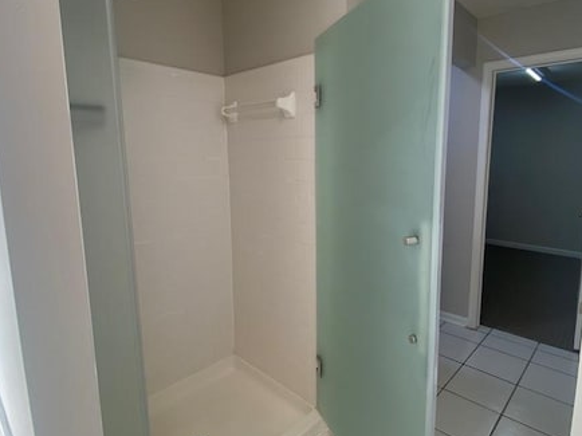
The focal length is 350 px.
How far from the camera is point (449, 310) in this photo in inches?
115

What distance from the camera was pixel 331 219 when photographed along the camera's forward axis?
1.63 m

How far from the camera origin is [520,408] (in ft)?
6.16

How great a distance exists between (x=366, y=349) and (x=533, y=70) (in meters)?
2.63

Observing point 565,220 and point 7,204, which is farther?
point 565,220

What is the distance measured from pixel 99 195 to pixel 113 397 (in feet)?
1.96

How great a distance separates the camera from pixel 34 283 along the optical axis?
0.59 m

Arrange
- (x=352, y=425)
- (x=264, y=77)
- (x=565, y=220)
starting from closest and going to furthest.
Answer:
(x=352, y=425), (x=264, y=77), (x=565, y=220)

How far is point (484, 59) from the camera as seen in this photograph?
8.08 feet

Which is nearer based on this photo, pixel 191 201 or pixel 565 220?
pixel 191 201

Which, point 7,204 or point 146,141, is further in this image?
point 146,141

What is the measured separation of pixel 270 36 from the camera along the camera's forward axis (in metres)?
1.88

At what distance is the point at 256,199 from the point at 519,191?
4.87 meters

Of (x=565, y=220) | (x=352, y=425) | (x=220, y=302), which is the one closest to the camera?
(x=352, y=425)

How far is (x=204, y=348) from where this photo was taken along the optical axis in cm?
239

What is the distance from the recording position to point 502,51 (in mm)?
2367

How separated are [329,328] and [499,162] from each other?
4.96 m

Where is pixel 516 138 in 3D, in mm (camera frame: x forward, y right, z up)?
(4969, 3523, 1233)

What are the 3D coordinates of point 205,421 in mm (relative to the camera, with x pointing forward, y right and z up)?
(2073, -463, -1152)

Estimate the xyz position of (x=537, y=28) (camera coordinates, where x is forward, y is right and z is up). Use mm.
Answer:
(2183, 1716, 1316)

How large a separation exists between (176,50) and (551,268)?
16.2 feet

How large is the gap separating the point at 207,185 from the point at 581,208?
5322mm

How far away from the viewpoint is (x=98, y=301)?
3.44 ft
